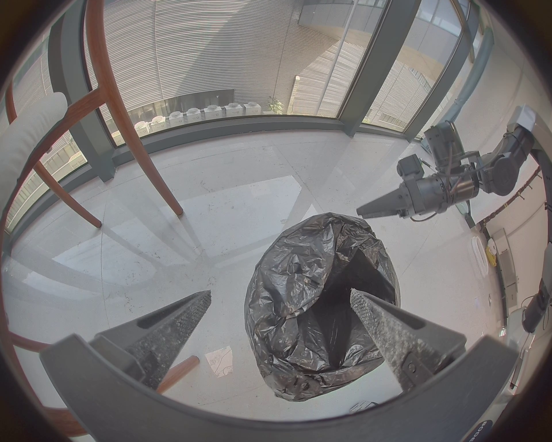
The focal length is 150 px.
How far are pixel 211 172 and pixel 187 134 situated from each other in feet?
0.830

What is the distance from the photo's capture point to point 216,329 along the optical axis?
0.980 feet

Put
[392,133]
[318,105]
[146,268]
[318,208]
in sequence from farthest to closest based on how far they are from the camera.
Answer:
[392,133] > [318,105] > [318,208] > [146,268]

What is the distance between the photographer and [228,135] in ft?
2.168

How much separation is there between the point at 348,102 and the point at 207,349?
134.5 centimetres

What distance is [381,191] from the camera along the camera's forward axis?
671 mm

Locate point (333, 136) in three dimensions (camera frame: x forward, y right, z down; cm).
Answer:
(84.6, 37.5, -54.8)

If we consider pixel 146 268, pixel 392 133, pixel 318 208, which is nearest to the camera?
pixel 146 268

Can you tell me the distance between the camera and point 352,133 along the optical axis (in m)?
0.864

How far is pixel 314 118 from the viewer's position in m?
0.828

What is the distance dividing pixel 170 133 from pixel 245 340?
82.9cm

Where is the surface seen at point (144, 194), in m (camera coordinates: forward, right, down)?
(0.424, -0.480, -0.098)

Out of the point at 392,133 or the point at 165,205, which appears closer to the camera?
the point at 165,205

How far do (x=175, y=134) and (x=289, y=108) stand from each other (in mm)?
618

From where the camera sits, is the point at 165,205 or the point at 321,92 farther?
the point at 321,92

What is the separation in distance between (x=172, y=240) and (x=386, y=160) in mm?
1279

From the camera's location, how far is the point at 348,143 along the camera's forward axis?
0.832 m

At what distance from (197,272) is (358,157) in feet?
3.171

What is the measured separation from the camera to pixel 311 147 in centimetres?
72.8

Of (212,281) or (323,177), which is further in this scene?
(323,177)

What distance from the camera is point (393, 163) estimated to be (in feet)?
2.821

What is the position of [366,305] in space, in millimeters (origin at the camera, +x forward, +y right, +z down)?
(68, 50, 47)

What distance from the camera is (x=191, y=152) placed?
566mm
